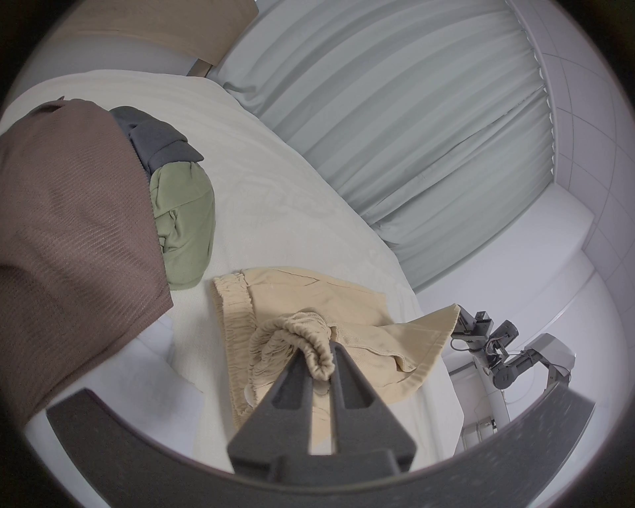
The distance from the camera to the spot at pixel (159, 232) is 4.1in.
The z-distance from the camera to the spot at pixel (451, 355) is 66.3in.
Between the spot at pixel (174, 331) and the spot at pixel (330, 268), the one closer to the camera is the spot at pixel (174, 331).
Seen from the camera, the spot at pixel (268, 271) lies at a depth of 7.6in.
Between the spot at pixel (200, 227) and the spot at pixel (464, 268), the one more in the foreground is the spot at pixel (200, 227).
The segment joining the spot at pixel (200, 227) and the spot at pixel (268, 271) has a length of 3.4in.
